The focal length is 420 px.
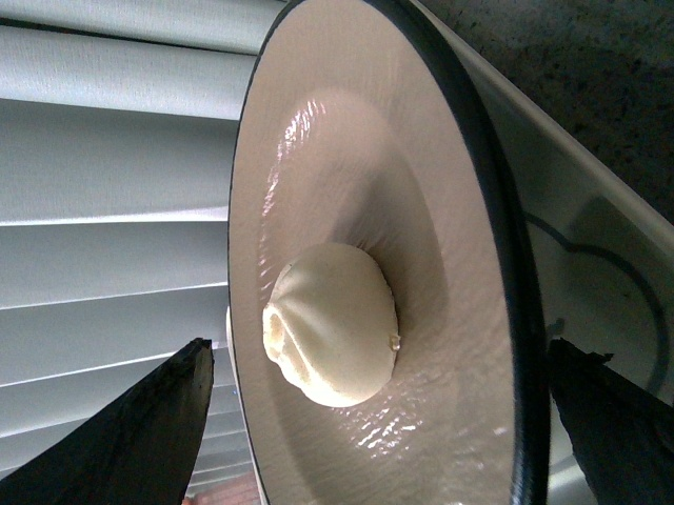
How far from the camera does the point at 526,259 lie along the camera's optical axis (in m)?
0.07

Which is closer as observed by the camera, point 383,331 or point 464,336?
point 464,336

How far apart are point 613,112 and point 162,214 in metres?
0.33

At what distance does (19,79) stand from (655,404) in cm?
32.0

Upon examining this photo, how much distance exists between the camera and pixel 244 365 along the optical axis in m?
0.24

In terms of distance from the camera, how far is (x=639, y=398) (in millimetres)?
76

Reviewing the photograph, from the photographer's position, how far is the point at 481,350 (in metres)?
0.09

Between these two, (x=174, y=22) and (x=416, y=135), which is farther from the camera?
(x=174, y=22)

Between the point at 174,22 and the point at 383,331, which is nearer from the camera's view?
the point at 383,331

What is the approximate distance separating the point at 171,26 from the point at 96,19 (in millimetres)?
39

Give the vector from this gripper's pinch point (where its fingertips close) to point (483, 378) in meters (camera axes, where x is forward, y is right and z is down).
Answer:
(-0.010, 0.024, 0.004)

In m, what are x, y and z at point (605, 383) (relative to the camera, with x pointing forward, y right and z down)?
(0.080, 0.052, 0.024)

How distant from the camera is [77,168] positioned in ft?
1.04

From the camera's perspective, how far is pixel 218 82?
280 millimetres

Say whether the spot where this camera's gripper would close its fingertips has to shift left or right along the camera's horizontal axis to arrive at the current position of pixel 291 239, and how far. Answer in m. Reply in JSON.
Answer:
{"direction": "left", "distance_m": 0.031}

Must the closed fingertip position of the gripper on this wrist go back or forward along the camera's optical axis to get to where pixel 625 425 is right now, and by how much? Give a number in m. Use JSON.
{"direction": "back", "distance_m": 0.026}

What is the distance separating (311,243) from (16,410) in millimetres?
566

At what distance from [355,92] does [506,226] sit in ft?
0.26

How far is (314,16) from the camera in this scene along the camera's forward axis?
126 mm

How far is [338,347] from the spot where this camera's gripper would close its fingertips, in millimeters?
26

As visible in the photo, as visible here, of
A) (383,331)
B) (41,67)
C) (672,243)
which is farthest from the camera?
(41,67)

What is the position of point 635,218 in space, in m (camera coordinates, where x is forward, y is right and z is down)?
(0.091, 0.065, -0.009)

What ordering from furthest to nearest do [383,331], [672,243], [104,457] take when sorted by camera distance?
[383,331], [672,243], [104,457]

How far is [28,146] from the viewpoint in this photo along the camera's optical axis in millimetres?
301

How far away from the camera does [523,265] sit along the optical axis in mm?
65

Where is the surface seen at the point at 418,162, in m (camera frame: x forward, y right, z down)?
(0.102, 0.020, -0.023)
